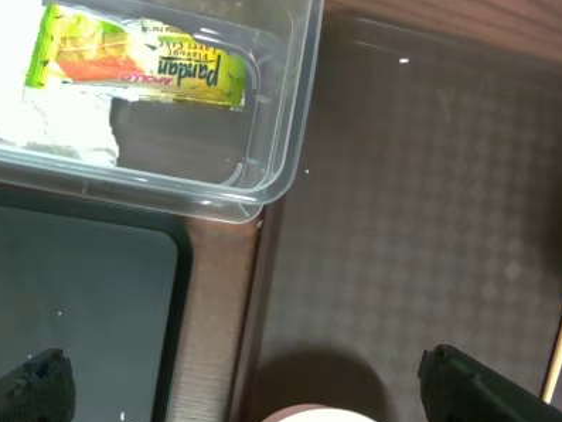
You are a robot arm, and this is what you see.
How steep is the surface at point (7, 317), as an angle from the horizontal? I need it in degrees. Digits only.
1
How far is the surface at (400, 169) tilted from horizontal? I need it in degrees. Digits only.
1
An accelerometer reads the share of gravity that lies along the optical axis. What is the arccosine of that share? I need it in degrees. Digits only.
13
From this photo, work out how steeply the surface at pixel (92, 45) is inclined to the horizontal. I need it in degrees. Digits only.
17
